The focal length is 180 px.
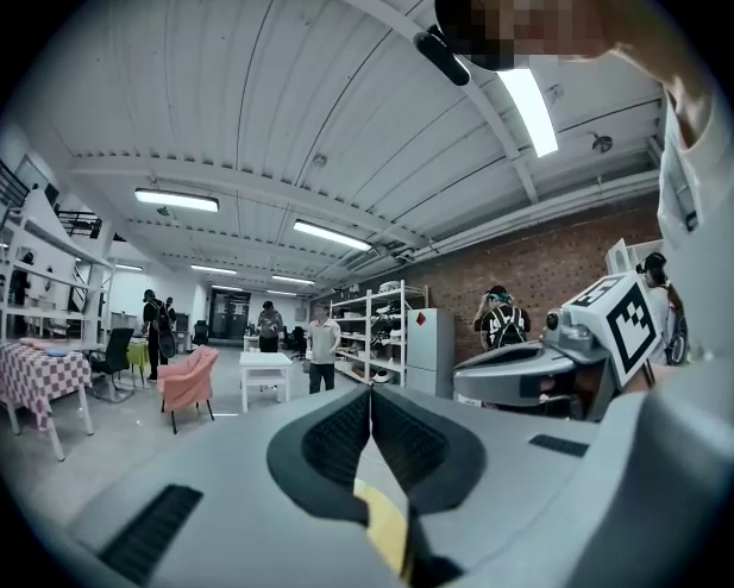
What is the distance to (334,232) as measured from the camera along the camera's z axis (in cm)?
243.3

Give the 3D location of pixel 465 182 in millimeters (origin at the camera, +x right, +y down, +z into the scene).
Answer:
(1153, -1315, 1767)

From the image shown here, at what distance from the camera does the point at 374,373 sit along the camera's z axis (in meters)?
3.530

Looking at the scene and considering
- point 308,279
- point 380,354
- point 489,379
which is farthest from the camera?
point 308,279

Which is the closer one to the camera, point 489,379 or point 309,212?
point 489,379

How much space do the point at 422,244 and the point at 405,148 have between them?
1916 millimetres

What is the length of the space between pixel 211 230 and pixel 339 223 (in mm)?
2578

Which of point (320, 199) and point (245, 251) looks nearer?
point (320, 199)

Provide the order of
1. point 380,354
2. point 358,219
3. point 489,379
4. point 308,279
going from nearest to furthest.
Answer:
1. point 489,379
2. point 358,219
3. point 380,354
4. point 308,279

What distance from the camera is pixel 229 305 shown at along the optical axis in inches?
196.20

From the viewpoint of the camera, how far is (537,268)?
1733 mm

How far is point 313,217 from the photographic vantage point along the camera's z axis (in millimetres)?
2637

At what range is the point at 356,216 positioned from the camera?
94.82 inches

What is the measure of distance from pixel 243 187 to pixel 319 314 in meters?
1.906

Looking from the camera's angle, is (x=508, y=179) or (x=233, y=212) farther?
(x=233, y=212)

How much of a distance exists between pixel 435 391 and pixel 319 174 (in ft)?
9.991

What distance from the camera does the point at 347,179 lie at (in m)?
1.897

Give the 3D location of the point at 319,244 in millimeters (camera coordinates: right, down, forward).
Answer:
(-995, -1036, 3645)

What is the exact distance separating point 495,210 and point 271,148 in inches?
113.91

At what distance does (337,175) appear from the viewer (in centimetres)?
183.5

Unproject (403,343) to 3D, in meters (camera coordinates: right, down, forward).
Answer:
(0.560, 0.753, 2.652)

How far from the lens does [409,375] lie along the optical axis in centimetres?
251.6

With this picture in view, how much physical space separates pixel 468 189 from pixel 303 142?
191.5 centimetres
